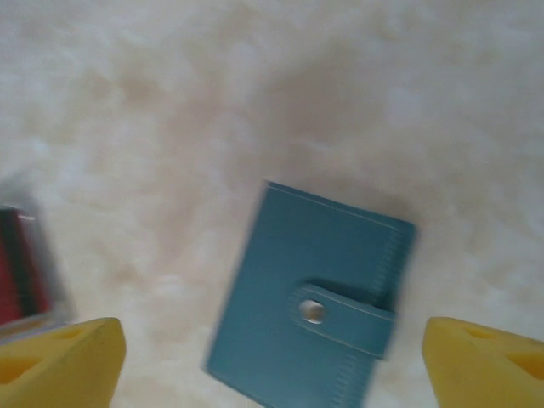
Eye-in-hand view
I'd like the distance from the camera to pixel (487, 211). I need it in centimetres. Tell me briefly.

Pixel (487, 211) lies at roughly 15.3 cm from the camera.

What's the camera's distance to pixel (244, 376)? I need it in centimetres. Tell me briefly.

In camera coordinates, pixel (244, 376) has a depth of 16.3 cm.

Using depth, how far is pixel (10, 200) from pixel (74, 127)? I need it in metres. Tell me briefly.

Pixel (10, 200) and pixel (74, 127) are 0.084 m apart.

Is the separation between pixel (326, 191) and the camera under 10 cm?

No.

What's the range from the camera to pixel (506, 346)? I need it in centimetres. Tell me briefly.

Pixel (506, 346) is at a depth of 7.2 cm.

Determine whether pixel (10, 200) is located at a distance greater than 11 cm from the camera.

Yes.

